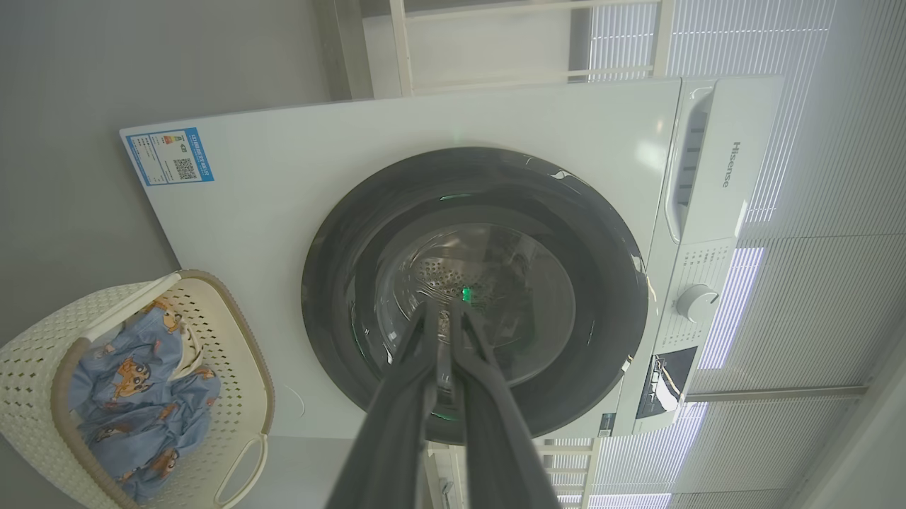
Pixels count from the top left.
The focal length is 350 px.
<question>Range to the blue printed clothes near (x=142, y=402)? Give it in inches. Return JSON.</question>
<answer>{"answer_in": 16}</answer>
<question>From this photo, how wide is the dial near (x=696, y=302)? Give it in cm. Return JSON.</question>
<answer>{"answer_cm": 5}</answer>
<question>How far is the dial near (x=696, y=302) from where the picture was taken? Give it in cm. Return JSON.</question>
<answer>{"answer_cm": 50}</answer>
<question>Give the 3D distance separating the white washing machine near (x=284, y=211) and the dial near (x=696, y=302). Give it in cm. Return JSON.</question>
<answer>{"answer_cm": 59}</answer>
